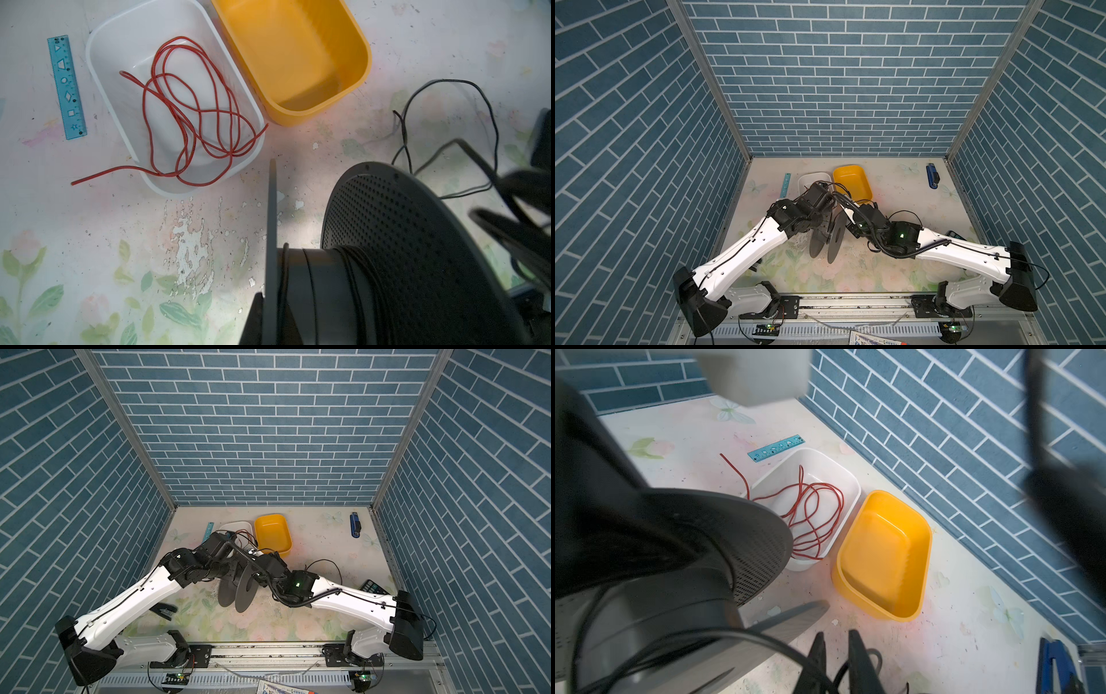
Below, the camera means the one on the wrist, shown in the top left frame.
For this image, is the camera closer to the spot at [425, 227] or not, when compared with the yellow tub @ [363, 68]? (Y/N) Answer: Y.
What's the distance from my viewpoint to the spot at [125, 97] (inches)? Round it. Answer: About 11 inches from the camera.
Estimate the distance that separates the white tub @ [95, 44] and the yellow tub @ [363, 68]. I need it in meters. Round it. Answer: Looks like 0.36 meters.
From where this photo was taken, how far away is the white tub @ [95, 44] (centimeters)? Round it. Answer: About 25 centimeters.
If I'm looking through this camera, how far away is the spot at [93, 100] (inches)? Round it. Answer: I'd say 12 inches.
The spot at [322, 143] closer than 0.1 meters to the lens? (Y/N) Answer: N.
